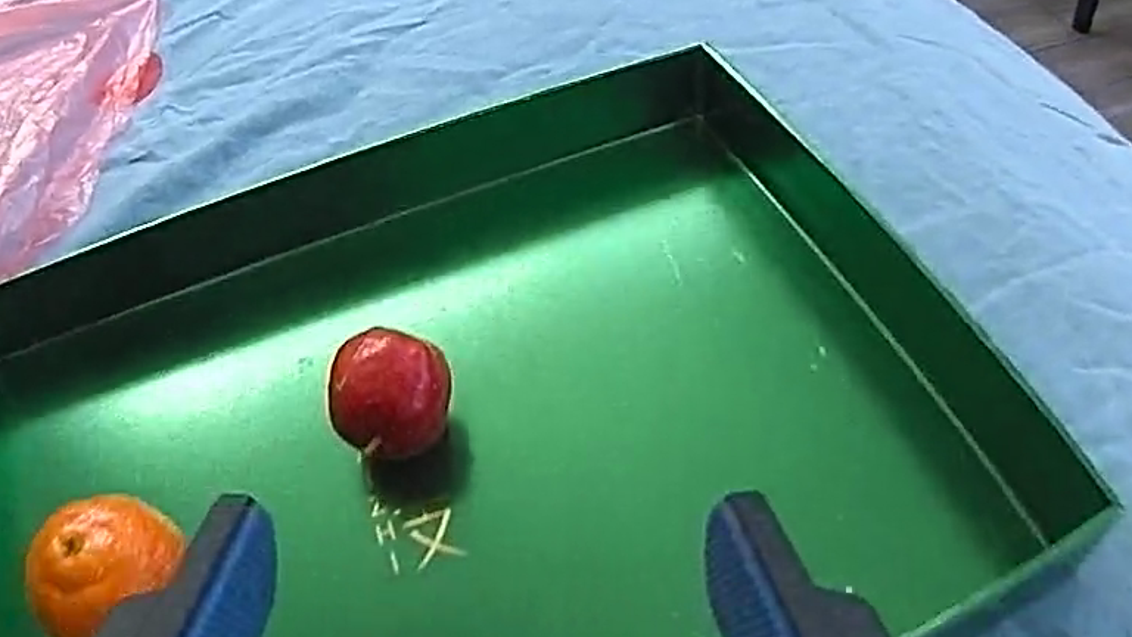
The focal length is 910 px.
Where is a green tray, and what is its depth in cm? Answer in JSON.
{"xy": [666, 313], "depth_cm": 27.4}
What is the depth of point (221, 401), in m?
0.276
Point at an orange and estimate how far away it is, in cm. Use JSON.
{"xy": [102, 552], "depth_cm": 19.8}
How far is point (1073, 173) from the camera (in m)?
0.288
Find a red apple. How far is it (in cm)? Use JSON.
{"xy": [388, 379], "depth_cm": 23.5}
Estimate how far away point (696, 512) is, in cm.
22.6
